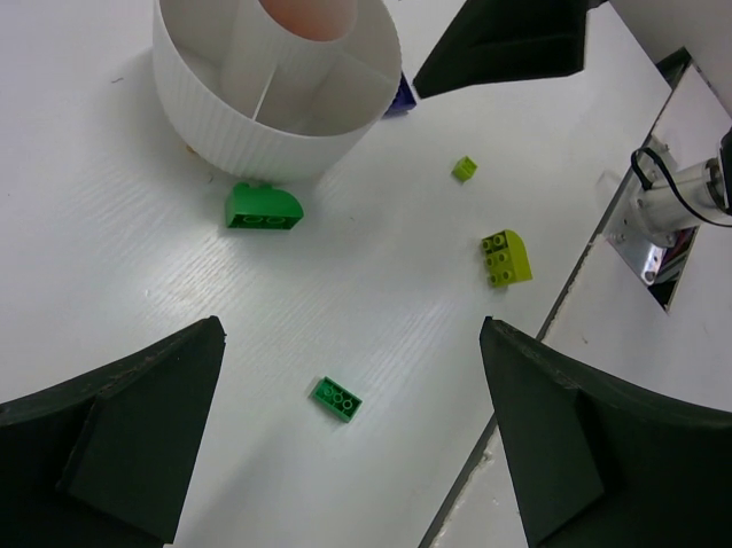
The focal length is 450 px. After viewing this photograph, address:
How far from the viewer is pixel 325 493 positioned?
0.31 metres

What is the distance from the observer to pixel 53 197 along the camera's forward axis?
27.3 cm

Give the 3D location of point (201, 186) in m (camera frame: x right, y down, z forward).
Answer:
(-0.115, -0.061, 0.314)

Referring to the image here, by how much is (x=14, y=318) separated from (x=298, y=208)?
17.7 centimetres

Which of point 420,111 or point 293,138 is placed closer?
point 293,138

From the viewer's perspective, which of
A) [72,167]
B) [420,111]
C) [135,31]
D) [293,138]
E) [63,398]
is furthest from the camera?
[420,111]

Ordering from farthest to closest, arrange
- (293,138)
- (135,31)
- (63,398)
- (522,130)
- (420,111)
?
1. (522,130)
2. (420,111)
3. (135,31)
4. (293,138)
5. (63,398)

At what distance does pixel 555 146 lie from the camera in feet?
1.63

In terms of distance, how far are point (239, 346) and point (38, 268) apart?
0.411ft

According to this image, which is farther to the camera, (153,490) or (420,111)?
(420,111)

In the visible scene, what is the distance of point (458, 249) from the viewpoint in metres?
0.40

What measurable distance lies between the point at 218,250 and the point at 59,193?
3.92 inches

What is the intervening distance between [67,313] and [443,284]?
273 millimetres

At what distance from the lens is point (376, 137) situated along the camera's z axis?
15.37 inches

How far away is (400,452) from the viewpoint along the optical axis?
337 millimetres

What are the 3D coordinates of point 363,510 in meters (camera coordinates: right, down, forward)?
(-0.002, 0.167, 0.314)

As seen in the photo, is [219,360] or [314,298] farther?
[314,298]

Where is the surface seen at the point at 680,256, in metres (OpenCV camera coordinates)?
(0.391, -0.022, 0.549)

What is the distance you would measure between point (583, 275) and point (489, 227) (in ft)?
0.41

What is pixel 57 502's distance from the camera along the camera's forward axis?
0.07 m

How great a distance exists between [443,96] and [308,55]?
225 mm

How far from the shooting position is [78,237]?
27.5 cm

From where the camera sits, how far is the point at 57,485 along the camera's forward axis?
0.07 meters
